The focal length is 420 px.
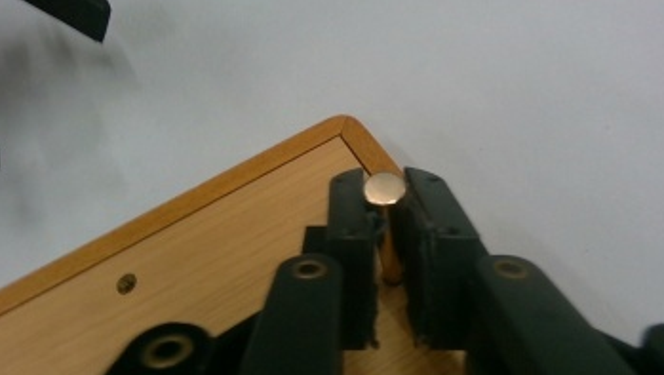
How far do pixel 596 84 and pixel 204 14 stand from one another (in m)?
0.19

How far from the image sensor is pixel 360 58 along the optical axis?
18.7 centimetres

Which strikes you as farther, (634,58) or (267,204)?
(634,58)

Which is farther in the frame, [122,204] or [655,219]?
[122,204]

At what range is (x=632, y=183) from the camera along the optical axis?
131 millimetres

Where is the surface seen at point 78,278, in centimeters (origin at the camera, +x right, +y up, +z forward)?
(-7.5, -2.7, 12.6)

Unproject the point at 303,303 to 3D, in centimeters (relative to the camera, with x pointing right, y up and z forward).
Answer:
(-0.4, -1.7, 6.1)

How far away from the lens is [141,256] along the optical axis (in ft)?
0.41

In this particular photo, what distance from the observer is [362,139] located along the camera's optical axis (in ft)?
0.42

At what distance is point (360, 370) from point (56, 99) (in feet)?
0.67

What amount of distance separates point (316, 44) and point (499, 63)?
0.08m

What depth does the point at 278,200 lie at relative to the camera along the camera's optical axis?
0.418 feet

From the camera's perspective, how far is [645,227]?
123 millimetres

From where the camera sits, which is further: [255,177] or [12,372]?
[255,177]

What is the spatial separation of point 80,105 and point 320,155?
0.453 ft

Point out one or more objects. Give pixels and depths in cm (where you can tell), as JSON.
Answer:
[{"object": "small round-headed peg", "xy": [381, 185]}, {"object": "board", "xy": [214, 246], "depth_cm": 12.3}]

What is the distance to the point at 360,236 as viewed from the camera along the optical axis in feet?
0.25

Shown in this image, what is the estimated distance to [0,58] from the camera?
23.3cm
